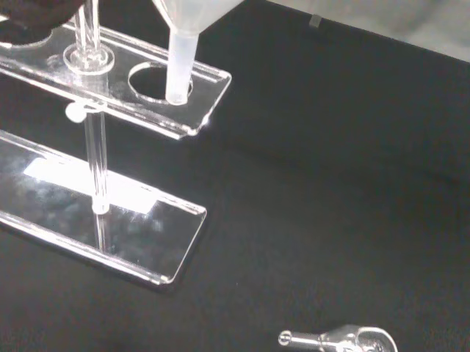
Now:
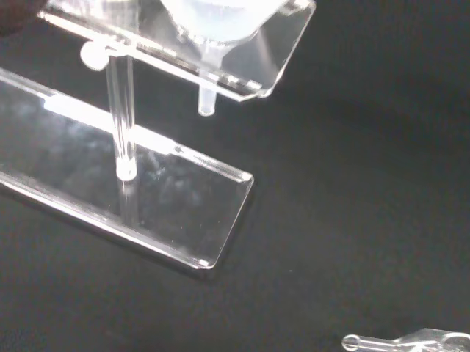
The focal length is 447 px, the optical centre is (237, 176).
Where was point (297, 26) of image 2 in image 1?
[219, 89]
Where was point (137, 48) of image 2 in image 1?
[107, 106]
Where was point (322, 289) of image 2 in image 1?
[262, 297]
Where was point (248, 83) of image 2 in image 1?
[182, 126]
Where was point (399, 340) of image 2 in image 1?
[325, 335]
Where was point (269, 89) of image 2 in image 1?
[196, 129]
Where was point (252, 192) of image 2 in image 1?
[206, 222]
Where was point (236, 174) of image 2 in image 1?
[193, 208]
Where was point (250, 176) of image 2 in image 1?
[204, 209]
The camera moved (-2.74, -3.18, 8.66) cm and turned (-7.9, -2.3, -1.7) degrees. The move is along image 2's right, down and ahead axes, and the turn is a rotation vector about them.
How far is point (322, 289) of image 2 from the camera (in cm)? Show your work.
Same point in image 1: (262, 297)
Lens distortion: small
Corrected for the turn = (262, 297) rotated by (7.9, 2.3, 1.7) degrees = (277, 234)
Shift in y = 234 - 289 = -55 px
Pixels from centre = 234 - 176 = 58 px
Depth = (focal length · move down - pixels from centre · move ahead) / shift = (447 · (-3.18) - 58 · 8.66) / (-55) = (-1421.46 - 502.28) / (-55) = -1923.74 / (-55) = 35.0 cm
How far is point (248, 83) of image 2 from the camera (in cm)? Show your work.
Same point in image 1: (182, 126)
Lens distortion: small
Corrected for the turn = (182, 126) rotated by (7.9, 2.3, 1.7) degrees = (201, 61)
Shift in x = 201 - 248 = -47 px
Pixels from centre = 201 - 237 = -36 px
Depth = (focal length · move right - pixels from centre · move ahead) / shift = (447 · (-2.74) - (-36) · 8.66) / (-47) = (-1224.78 - (-311.76)) / (-47) = -913.02 / (-47) = 19.4 cm
